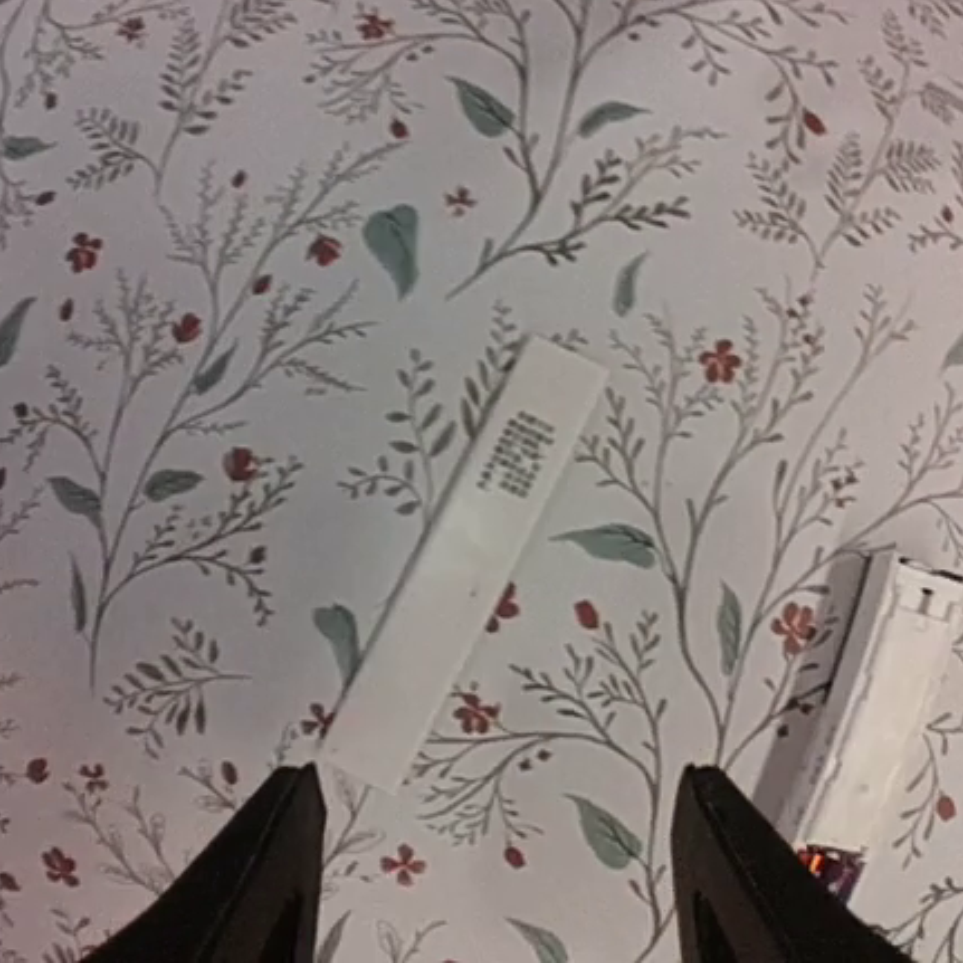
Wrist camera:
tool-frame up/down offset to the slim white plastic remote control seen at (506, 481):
down by 29 mm
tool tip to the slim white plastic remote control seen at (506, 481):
142 mm
